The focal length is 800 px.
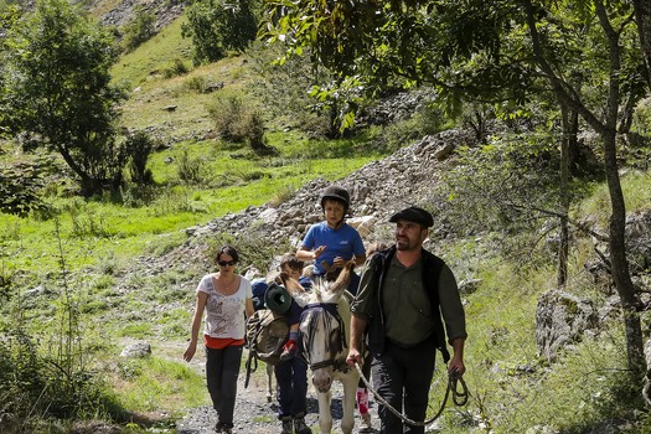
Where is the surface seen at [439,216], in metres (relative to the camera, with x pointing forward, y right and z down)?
(20.22, 2.93, -0.02)

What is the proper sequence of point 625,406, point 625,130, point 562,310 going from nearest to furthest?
1. point 625,406
2. point 562,310
3. point 625,130

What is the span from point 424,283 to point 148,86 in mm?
68232

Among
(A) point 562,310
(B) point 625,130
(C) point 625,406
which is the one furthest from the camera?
(B) point 625,130

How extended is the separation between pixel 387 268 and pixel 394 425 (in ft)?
3.94

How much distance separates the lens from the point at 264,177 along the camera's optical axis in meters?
34.7

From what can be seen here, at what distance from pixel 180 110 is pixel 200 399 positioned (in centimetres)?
4524

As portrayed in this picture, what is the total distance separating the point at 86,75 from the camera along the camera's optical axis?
38672mm

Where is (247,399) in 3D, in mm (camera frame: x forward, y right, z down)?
(12177, -1116, 2700)

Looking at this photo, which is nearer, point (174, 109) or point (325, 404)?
point (325, 404)

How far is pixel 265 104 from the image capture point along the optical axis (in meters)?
45.9

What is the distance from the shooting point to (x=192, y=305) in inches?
807

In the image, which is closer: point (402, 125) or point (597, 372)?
point (597, 372)

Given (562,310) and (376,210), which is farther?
(376,210)

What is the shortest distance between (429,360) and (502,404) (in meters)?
1.81

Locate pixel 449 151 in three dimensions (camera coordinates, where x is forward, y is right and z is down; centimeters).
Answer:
(2319, 366, -192)

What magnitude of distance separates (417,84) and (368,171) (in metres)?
18.6

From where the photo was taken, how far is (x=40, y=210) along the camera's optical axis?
10.8 m

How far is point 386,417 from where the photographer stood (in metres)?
6.15

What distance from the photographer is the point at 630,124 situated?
63.8 ft

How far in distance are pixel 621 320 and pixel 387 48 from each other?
3.38m

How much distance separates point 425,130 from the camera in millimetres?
32845

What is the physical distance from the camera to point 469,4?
6044 mm
